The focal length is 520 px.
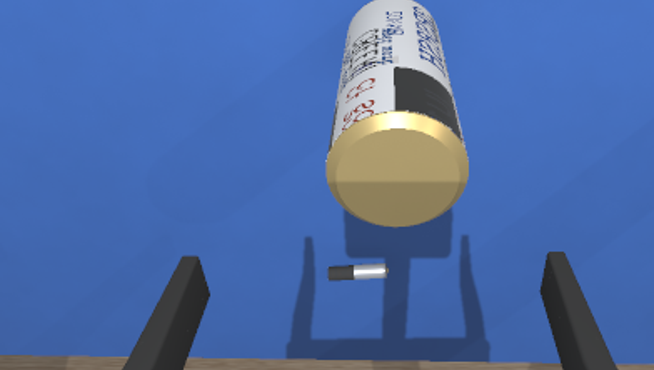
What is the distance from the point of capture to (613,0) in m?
0.265

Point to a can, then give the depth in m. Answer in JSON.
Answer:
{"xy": [396, 120], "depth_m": 0.176}

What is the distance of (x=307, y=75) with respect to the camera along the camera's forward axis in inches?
12.41

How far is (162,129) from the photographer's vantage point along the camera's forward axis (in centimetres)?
35.0

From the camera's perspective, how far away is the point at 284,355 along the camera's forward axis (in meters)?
0.490

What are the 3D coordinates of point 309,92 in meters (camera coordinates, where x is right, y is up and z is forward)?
(-0.009, 0.059, 0.322)

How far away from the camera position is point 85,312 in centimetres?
47.2

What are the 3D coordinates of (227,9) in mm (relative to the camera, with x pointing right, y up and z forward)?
(-55, 101, 293)

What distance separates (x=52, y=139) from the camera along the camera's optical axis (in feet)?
1.193

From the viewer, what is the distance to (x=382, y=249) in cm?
40.1

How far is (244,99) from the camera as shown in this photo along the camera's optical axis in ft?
1.083

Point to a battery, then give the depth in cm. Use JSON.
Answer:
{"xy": [357, 272], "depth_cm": 40.5}
